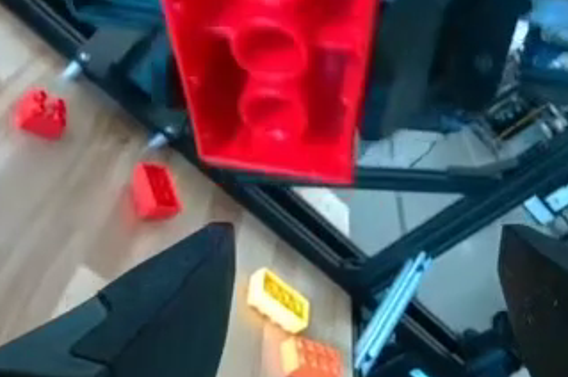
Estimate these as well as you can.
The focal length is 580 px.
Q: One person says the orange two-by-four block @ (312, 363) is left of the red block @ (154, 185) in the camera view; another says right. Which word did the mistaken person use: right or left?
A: Left.
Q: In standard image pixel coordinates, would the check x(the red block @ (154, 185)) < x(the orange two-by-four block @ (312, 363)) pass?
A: Yes.
